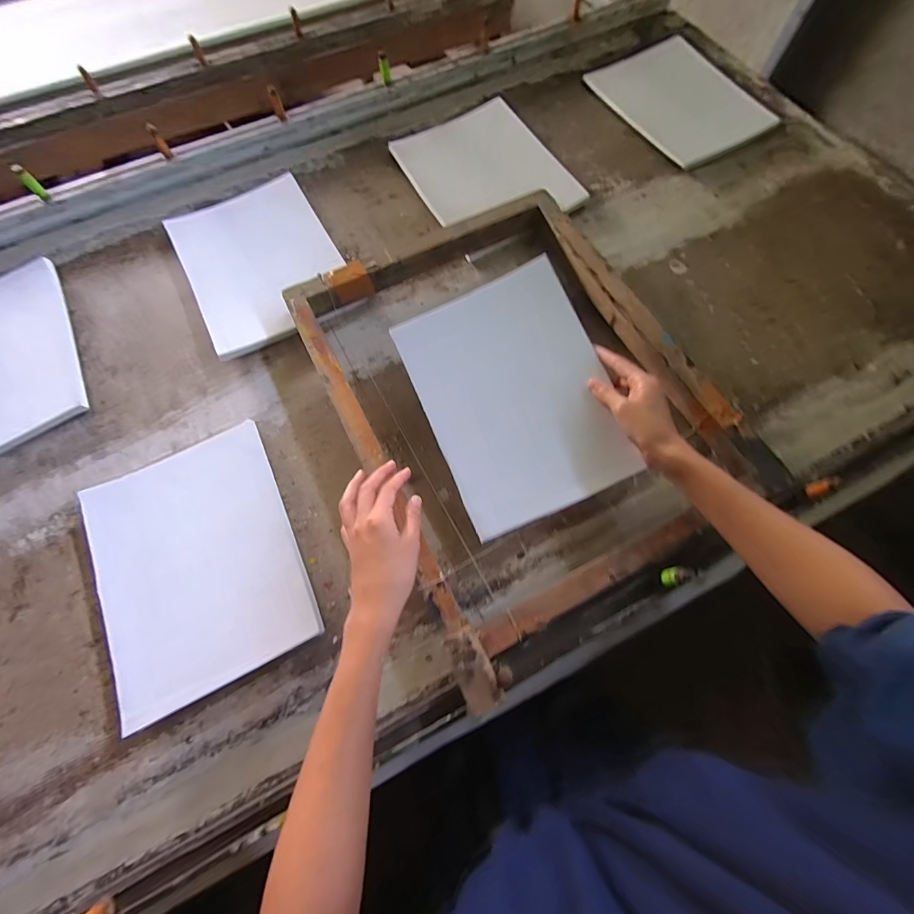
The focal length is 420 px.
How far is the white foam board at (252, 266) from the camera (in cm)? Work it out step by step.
Opposite edges: (233, 197), (290, 333)
True size ≈ 21.4 cm
Apparent size = √((290 − 233)² + (333 − 197)²) = 147 px
Depth = focal length × true size ÷ apparent size = 420 × 21.4 ÷ 147 = 61.1 cm
